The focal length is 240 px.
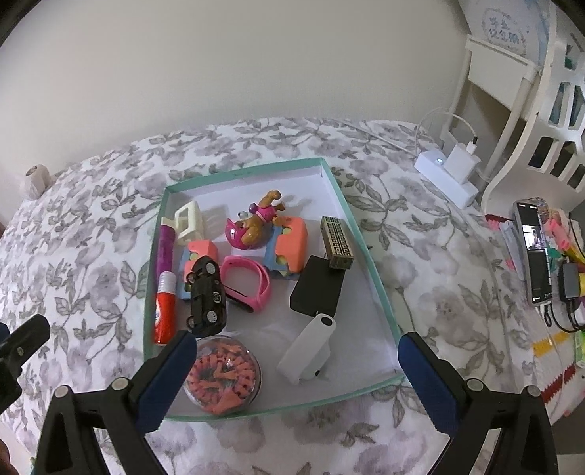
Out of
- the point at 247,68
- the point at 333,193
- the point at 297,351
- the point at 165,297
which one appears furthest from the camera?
the point at 247,68

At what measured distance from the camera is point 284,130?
45.1 cm

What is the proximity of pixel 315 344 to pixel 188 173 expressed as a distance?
0.326 meters

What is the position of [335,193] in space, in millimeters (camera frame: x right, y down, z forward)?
(55, -58, 311)

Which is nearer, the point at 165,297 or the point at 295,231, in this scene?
the point at 165,297

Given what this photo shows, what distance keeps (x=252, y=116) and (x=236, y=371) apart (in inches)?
19.67

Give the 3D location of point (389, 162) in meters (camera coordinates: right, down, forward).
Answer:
(0.167, -0.133, 0.386)

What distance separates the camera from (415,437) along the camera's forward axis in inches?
5.79

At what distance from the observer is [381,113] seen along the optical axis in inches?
19.28

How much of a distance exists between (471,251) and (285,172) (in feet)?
0.954

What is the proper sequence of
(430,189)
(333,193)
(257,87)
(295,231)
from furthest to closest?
(257,87)
(430,189)
(333,193)
(295,231)

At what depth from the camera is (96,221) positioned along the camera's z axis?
32.7 centimetres

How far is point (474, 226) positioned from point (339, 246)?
0.813ft

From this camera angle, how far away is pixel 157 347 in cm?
19.7

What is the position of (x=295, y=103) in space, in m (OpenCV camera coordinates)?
(0.006, -0.295, 0.477)

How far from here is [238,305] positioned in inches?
9.13

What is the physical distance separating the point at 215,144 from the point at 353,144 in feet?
0.846

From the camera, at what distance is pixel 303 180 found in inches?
13.78

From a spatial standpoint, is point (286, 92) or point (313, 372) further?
point (286, 92)

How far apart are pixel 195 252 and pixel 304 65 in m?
0.429

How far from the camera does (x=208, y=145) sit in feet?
1.403

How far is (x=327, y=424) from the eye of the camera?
0.166 metres
